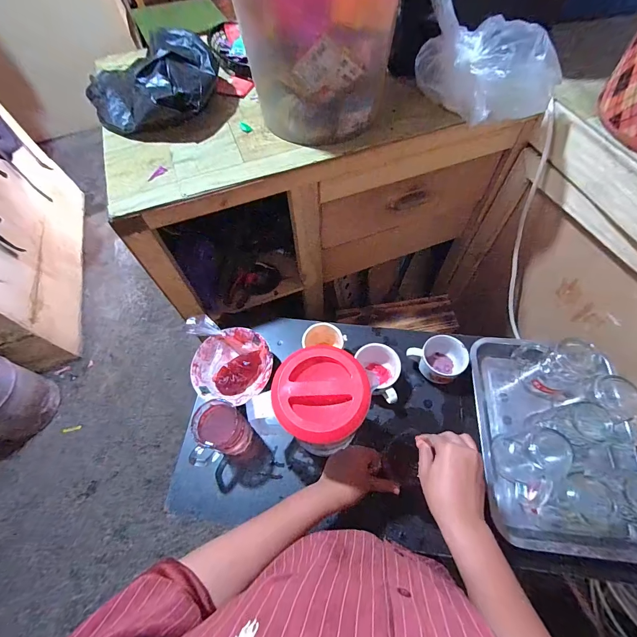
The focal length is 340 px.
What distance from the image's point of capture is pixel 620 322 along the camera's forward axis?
643 mm

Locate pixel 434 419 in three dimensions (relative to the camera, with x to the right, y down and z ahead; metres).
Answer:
(0.221, 0.192, 0.640)

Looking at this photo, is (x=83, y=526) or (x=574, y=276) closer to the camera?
(x=574, y=276)

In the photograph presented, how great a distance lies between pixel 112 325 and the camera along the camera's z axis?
66.93 inches

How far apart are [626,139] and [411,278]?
2.021 feet

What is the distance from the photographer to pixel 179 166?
1.838ft

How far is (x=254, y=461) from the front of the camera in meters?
0.614

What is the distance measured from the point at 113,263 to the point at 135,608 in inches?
73.24

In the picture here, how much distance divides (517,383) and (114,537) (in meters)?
1.480

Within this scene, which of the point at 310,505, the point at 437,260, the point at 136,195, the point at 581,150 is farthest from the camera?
the point at 437,260

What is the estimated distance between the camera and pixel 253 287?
829mm

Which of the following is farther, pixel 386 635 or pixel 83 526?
pixel 83 526

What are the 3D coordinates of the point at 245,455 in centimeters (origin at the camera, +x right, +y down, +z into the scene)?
(-13.5, 25.4, 62.0)

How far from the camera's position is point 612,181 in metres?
0.559

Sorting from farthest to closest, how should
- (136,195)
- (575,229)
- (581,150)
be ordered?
(575,229), (581,150), (136,195)

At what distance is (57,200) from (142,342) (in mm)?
903

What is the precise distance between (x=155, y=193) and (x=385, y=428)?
56.6 cm

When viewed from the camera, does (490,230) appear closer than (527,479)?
No

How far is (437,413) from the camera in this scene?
2.119 ft

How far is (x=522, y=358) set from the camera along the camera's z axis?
0.659 meters

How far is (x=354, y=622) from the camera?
0.759ft

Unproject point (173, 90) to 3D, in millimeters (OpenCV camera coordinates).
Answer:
(-242, -380, 558)

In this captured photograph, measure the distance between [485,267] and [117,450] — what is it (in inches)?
60.85
